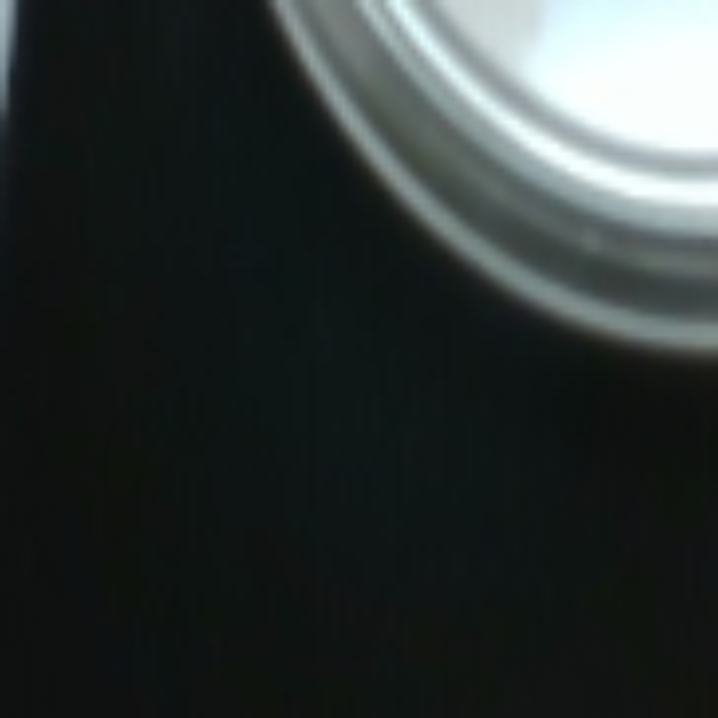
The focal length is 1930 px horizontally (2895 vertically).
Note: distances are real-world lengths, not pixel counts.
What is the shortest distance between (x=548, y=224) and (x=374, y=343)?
3.1cm

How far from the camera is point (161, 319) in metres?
0.310

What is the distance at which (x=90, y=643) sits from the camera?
31.1 cm

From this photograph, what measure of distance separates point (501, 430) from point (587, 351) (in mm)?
16

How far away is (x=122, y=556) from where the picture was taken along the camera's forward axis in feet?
1.019

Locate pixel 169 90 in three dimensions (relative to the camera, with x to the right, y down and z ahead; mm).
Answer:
(-30, -29, 309)

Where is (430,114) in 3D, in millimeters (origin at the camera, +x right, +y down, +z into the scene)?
(11, -25, 300)

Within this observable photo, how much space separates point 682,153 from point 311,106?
59 millimetres

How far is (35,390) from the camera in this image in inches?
12.23

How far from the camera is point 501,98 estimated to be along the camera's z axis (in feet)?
0.990

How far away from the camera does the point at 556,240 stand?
301mm

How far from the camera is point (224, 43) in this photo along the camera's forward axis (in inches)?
12.13

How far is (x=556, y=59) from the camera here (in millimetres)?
303

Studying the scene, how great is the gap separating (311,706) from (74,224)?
63 millimetres

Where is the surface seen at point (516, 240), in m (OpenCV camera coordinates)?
(0.025, -0.012, 0.301)

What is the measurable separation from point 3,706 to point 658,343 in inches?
4.35

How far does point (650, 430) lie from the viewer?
306mm
